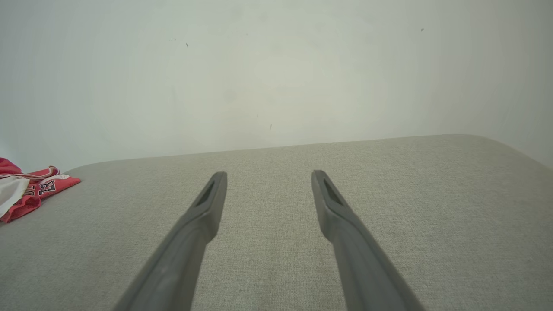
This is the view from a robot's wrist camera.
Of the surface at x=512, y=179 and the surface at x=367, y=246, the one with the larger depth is the surface at x=512, y=179.
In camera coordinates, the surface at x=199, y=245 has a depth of 0.078 m.
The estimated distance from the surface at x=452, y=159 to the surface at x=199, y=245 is 0.409 m.
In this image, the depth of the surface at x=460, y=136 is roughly 0.436 m.
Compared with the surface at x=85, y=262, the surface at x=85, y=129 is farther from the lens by 0.463 m.
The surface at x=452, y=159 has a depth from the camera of 0.337 m.
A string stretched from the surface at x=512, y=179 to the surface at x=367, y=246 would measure 0.360 m.
